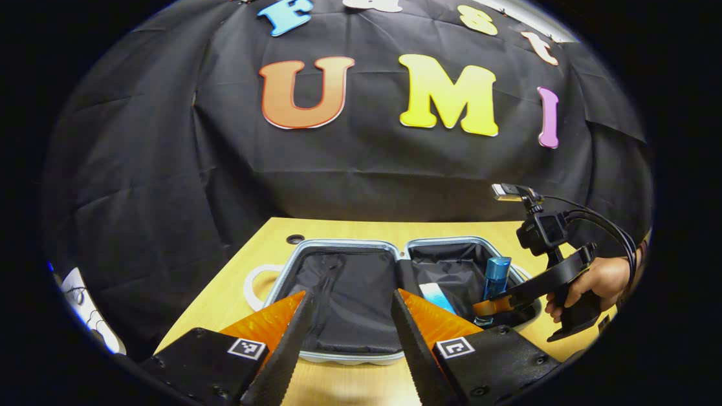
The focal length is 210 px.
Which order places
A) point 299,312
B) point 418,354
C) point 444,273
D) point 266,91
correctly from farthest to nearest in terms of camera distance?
point 266,91, point 444,273, point 299,312, point 418,354

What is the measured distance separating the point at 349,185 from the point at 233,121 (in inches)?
17.60

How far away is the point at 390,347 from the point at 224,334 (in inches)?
8.69

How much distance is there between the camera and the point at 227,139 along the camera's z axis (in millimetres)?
521

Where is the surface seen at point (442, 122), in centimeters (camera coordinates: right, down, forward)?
(24.5, -27.6, 54.2)

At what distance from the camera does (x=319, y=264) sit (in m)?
0.370

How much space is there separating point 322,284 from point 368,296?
0.268 feet

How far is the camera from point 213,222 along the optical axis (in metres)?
0.565

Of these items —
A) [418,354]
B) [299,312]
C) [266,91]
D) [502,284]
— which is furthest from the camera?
[266,91]

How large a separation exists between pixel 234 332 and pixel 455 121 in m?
0.687

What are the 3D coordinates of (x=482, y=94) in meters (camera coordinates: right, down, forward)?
(0.401, -0.407, 0.494)

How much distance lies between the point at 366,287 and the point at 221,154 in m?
0.618

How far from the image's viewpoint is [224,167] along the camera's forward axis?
0.563m

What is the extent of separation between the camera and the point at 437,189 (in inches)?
24.27

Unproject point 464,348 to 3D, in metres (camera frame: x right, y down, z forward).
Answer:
(0.044, 0.068, 0.056)

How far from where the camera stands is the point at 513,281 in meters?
0.285

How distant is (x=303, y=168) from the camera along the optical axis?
1.965ft

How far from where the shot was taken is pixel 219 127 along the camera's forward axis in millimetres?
498

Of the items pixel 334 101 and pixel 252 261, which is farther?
pixel 334 101

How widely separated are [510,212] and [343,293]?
28.13 inches

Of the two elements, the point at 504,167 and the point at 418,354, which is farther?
the point at 504,167

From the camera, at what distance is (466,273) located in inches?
14.88

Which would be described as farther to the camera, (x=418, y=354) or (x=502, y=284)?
(x=502, y=284)
